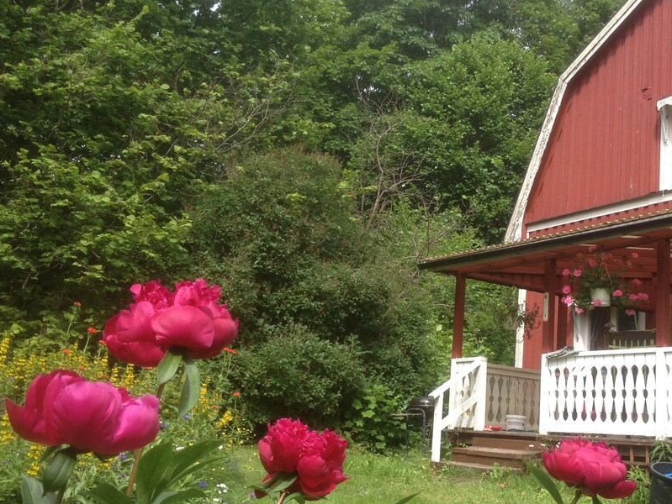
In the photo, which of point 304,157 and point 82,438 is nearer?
point 82,438

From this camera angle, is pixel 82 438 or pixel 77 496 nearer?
pixel 82 438

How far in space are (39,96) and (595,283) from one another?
9579 millimetres

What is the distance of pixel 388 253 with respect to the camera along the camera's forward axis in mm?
15379

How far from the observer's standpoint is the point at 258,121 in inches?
722

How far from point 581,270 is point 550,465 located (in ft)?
32.0

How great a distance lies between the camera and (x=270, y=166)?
14.2 metres

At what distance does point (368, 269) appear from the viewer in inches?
543

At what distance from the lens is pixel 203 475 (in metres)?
7.16

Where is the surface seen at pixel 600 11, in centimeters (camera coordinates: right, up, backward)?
(921, 842, -2926)

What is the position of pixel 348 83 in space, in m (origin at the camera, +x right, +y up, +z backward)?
(0.43, 5.59, -28.40)

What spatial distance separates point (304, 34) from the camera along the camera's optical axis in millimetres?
21314

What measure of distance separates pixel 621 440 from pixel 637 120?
18.2 ft

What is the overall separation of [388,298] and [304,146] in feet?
18.8

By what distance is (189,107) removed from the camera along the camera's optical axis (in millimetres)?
16220

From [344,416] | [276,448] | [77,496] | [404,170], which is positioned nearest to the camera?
[276,448]

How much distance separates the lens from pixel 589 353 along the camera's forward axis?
10259 mm

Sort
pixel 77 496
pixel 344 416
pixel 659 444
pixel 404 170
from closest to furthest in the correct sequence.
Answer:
pixel 77 496 → pixel 659 444 → pixel 344 416 → pixel 404 170

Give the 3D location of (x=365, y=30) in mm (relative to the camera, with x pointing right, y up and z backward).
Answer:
(1043, 7743, -29892)

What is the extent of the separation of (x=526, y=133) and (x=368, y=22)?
7000 mm

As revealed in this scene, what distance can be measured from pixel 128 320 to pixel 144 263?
13.4 meters

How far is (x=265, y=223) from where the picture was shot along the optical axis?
1378 centimetres
